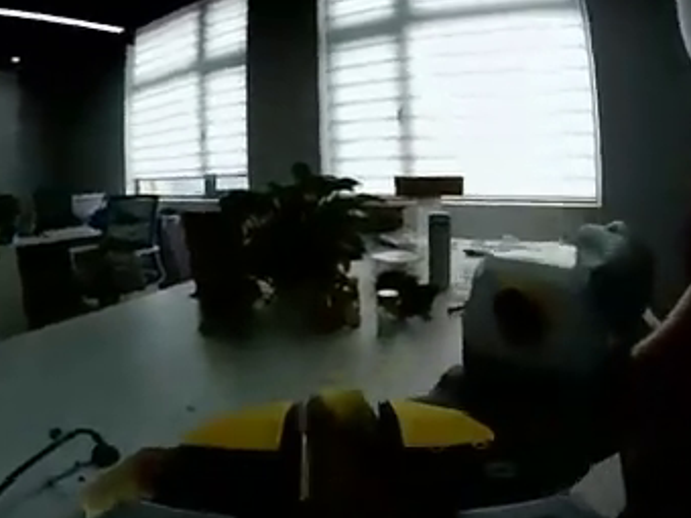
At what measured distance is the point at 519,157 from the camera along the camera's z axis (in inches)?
86.96

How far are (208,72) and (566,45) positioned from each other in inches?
104.18

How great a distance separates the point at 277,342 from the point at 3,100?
475.3cm

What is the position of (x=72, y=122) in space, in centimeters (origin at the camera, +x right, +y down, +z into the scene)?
(-321.1, -150.8, 407.2)

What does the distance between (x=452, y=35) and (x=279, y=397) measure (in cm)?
229.9

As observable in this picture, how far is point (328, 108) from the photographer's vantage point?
8.677 feet

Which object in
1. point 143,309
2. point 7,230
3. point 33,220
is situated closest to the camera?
point 143,309

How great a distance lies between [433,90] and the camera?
2338 mm

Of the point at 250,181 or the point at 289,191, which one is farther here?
the point at 250,181

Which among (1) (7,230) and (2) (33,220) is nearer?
(1) (7,230)

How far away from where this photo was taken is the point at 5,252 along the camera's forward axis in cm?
201.9

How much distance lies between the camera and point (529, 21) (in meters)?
1.981

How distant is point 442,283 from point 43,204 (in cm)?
283.8

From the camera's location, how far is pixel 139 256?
7.721 feet

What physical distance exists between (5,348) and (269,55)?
102.23 inches

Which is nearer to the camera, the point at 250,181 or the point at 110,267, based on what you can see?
the point at 110,267

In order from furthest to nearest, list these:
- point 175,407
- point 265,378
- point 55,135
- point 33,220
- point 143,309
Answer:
point 55,135 → point 33,220 → point 143,309 → point 265,378 → point 175,407

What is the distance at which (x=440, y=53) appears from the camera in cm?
226.8

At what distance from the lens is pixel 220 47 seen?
9.801 ft

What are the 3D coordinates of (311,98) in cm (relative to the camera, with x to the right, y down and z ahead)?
(-22.0, -104.1, 263.9)

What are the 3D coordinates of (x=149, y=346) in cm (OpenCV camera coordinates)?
(-41.0, 19.2, 82.2)

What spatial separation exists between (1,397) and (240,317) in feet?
1.967

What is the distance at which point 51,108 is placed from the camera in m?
4.014
